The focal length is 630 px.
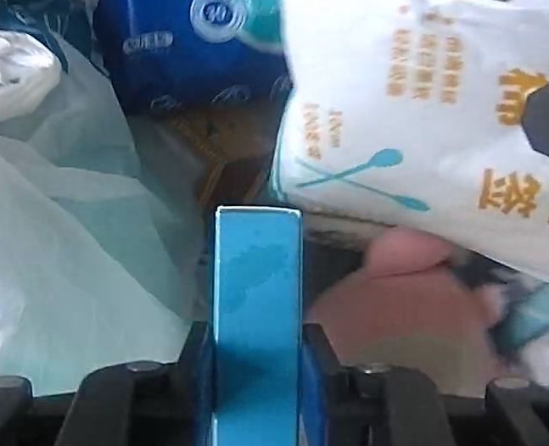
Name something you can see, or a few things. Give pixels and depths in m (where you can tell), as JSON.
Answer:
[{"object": "cotton swab pack", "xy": [462, 114]}, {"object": "flat blue box", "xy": [255, 292], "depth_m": 0.135}]

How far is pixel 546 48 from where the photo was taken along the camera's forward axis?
0.14 meters

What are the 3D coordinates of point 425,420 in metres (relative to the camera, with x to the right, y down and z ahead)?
(0.021, 0.028, 0.086)

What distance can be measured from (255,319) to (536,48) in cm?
9.4

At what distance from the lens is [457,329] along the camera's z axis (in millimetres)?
250

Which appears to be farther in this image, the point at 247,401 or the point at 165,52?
the point at 165,52

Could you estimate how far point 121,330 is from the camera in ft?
0.56

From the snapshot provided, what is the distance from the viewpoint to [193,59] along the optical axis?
0.24m

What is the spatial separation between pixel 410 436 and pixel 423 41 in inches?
4.15

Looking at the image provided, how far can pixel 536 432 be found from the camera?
0.08 meters

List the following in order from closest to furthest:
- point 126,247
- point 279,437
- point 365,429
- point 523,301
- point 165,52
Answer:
point 365,429, point 279,437, point 126,247, point 165,52, point 523,301

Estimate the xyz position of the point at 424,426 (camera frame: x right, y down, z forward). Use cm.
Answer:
(2.1, 2.9, 8.4)

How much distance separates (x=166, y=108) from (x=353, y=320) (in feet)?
0.37

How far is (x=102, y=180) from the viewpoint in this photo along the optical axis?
182 millimetres

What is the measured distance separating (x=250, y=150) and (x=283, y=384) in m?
0.17

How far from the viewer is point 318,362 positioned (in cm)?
11.8

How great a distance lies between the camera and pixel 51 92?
17.1 cm

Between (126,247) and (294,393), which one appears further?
(126,247)
